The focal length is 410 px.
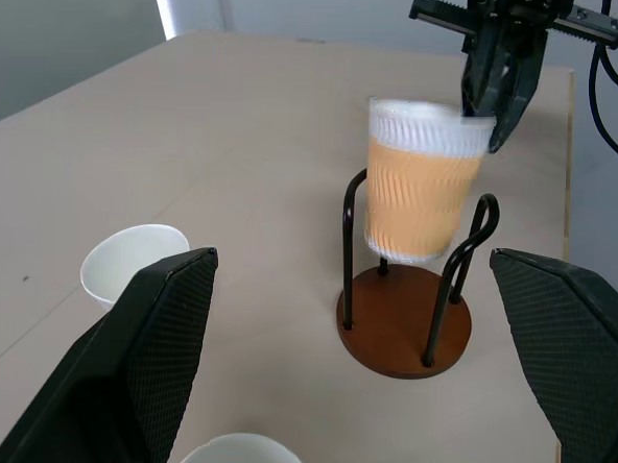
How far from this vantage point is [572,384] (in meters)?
0.072

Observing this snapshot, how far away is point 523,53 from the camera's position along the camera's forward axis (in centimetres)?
22.9

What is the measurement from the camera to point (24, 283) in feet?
1.267

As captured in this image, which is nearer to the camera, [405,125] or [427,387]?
[405,125]

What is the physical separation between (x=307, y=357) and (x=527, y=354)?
0.235m

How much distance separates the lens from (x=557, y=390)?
0.077 m

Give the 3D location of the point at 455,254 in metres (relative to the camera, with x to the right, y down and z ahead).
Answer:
(0.085, 0.014, 0.238)

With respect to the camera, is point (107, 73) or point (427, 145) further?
point (107, 73)

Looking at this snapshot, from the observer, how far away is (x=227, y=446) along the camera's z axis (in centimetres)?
18.6

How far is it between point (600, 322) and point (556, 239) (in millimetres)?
358

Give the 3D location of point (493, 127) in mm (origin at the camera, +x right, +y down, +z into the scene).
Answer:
(102, -58, 226)

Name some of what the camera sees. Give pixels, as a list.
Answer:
- brown disc (404,318)

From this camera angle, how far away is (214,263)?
105 mm

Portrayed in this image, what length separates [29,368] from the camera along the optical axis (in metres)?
0.316

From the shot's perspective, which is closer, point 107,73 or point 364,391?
point 364,391

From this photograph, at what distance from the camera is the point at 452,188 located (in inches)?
9.09

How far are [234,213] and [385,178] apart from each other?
9.20 inches

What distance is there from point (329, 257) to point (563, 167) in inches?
11.50
